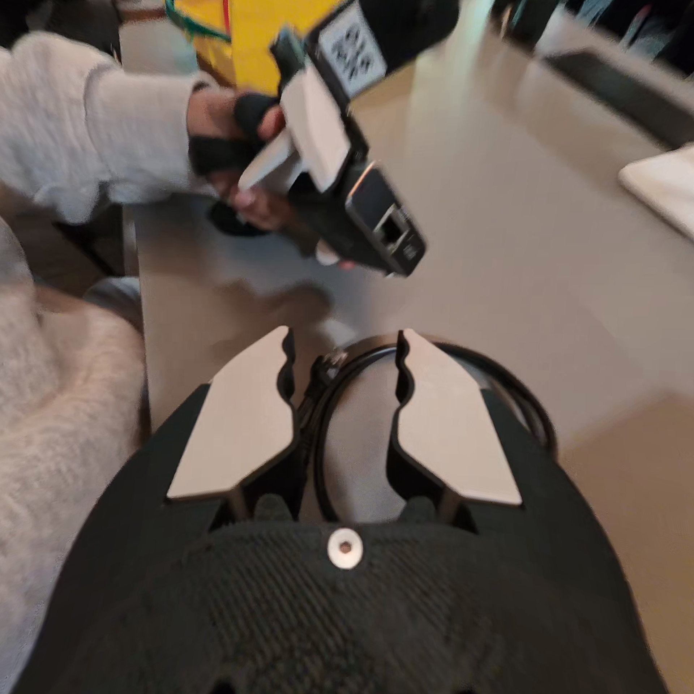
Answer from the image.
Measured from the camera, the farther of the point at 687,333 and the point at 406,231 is the point at 687,333.
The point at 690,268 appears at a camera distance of 25.7 cm.
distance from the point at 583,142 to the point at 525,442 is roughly 44.4 cm
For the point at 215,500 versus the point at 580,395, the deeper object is the point at 580,395.
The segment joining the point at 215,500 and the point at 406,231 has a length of 12.5 cm.
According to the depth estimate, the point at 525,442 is 7.5 cm from the camera.
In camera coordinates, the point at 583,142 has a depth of 34.4 cm.
